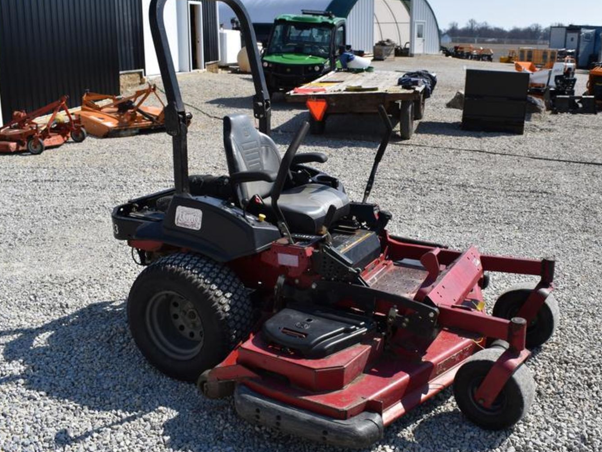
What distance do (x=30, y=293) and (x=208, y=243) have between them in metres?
2.14

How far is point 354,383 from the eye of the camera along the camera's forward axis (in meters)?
3.54

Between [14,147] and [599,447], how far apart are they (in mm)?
9719

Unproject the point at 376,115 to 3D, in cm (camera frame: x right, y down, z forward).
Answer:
(145, -213, 1296)

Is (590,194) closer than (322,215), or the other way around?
(322,215)

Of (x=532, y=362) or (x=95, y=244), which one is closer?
(x=532, y=362)

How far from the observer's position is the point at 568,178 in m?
9.74

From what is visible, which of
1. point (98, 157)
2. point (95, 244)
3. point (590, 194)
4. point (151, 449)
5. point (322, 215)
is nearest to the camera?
point (151, 449)

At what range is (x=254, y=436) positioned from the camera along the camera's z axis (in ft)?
11.9

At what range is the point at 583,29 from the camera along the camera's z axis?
36840mm

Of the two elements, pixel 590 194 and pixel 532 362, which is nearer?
pixel 532 362

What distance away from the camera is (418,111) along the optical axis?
1359cm

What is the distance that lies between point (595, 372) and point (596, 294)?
1.35 metres

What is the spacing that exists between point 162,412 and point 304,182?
6.18ft

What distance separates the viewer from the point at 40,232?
7.04 meters

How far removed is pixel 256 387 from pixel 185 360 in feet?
2.23

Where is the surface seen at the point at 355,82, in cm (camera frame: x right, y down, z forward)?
(112, -297, 1398)

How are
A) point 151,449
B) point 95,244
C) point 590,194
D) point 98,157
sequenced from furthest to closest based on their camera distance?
1. point 98,157
2. point 590,194
3. point 95,244
4. point 151,449

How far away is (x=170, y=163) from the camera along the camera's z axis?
10.3 meters

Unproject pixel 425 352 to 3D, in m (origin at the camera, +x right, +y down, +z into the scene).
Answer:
(0.70, 0.71, 3.80)

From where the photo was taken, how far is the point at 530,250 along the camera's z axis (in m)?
6.46

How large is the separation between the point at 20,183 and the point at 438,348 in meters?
6.95

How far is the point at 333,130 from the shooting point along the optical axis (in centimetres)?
1348
